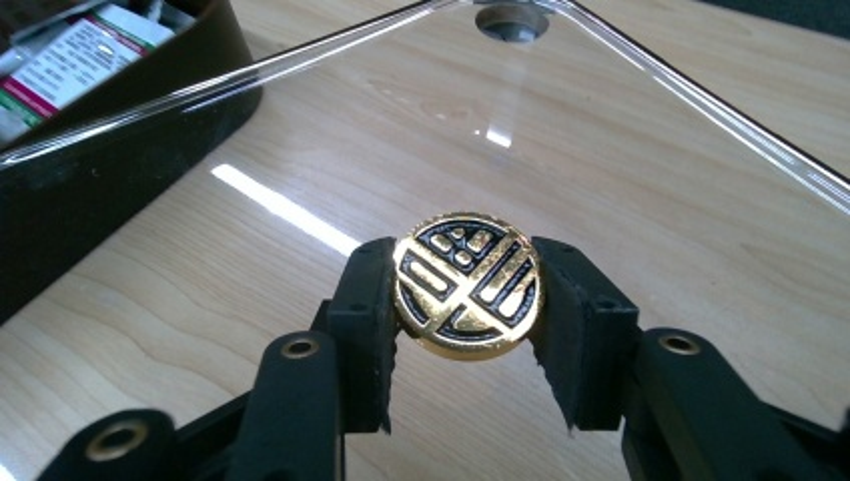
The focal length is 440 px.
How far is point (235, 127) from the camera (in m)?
0.248
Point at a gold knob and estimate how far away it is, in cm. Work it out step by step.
Pixel: (468, 289)
Edges: (468, 213), (468, 359)
Size in pixels = 359 − 213 = 146 px
True size ≈ 3.1 cm
Depth = focal length × true size ÷ size in pixels = 440 × 3.1 ÷ 146 = 9.3 cm
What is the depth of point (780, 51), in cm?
27.6
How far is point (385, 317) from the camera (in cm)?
7.9
